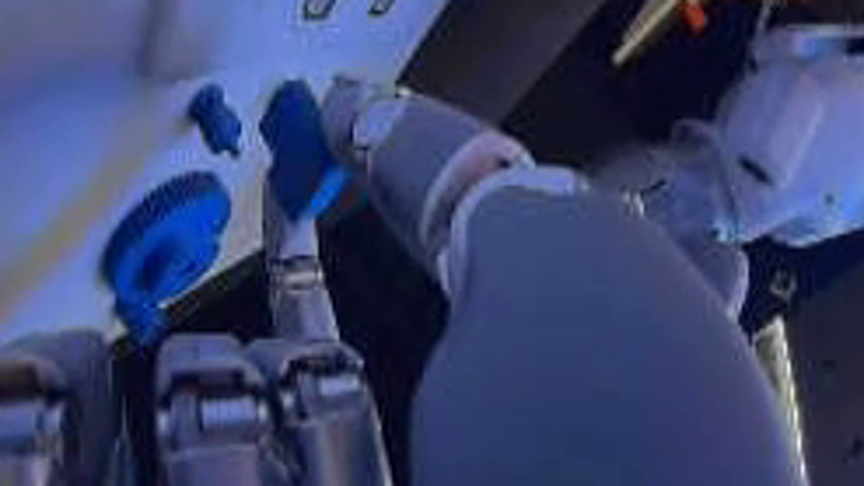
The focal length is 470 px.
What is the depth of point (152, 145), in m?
0.145
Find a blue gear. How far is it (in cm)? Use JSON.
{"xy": [176, 236], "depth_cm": 17.7}
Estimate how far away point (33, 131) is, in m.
0.098
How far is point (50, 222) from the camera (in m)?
0.128
